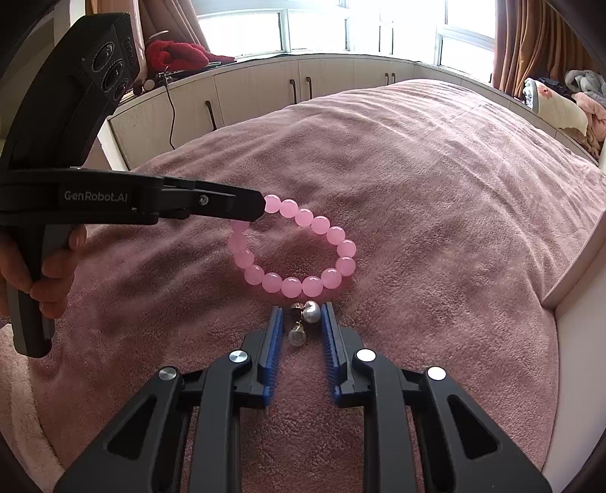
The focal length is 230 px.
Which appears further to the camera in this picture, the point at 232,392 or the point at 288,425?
the point at 288,425

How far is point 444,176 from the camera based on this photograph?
17.6 centimetres

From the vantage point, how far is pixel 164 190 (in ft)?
0.251

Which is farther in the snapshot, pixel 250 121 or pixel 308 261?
pixel 250 121

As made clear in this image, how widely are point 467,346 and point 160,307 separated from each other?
180mm

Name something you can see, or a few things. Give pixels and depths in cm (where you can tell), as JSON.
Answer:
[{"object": "bracelet", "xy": [299, 250]}, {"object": "pearl charm", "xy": [311, 311], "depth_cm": 11.5}, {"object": "pink blanket", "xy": [436, 182], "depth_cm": 17.1}]

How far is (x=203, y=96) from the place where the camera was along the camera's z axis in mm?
567

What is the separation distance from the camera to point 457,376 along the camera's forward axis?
0.085 metres

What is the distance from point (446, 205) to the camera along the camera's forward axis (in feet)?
0.509

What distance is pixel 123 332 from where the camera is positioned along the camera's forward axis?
11.2 centimetres

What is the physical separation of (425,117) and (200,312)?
1.205 feet

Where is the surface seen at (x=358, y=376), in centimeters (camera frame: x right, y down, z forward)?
(2.0, 4.4, 7.3)

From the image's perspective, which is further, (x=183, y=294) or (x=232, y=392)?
(x=183, y=294)

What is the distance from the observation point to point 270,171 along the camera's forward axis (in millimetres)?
195

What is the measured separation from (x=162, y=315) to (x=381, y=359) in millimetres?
123

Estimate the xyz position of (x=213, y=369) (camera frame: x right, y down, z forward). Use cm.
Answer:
(-3.1, 4.0, 6.9)

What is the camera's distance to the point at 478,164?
7.49 inches

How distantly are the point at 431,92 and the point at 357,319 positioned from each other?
54.9 centimetres
